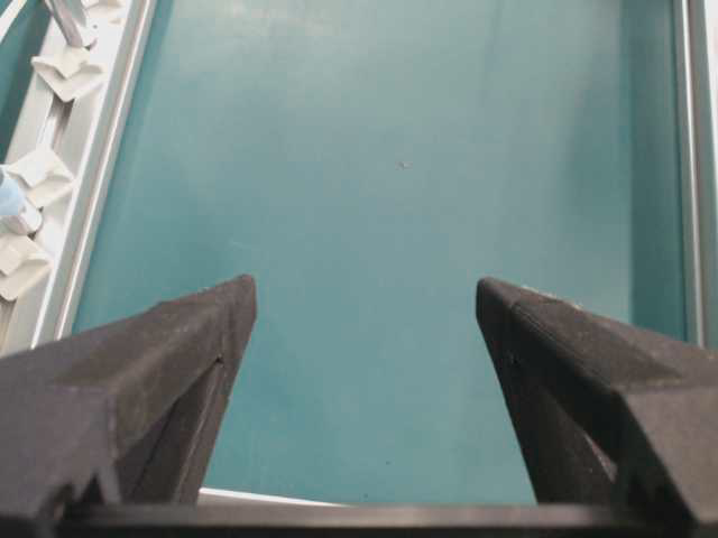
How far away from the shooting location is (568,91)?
31.9 cm

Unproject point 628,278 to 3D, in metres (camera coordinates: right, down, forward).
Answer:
(0.115, 0.006, 0.291)

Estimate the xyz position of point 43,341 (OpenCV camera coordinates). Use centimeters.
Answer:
(-10.4, 2.6, 24.4)

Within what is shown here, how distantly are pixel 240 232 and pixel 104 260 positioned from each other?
0.054 m

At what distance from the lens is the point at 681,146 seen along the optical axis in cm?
31.1

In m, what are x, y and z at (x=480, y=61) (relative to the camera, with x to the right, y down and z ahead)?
(0.061, -0.092, 0.322)

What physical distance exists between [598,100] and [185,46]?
18.5cm

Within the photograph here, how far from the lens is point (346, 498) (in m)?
0.257

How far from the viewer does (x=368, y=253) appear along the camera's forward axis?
28.8cm

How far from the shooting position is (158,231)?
0.286 metres

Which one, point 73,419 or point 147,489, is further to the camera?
point 147,489

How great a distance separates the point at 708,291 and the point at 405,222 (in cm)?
12.2

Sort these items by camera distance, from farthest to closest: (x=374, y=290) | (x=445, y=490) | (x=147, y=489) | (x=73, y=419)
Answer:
(x=374, y=290) → (x=445, y=490) → (x=147, y=489) → (x=73, y=419)

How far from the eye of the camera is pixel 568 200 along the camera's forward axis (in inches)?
11.85

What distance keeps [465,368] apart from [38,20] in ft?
0.780

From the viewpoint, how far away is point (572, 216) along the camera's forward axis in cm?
29.9

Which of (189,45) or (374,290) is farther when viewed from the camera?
(189,45)

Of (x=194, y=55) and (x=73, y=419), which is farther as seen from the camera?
(x=194, y=55)

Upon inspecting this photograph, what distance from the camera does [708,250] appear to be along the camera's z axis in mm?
285

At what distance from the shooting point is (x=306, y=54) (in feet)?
1.041

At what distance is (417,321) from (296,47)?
135 millimetres

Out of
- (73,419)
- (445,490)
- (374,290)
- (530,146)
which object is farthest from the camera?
(530,146)

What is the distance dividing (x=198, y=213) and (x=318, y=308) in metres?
0.063
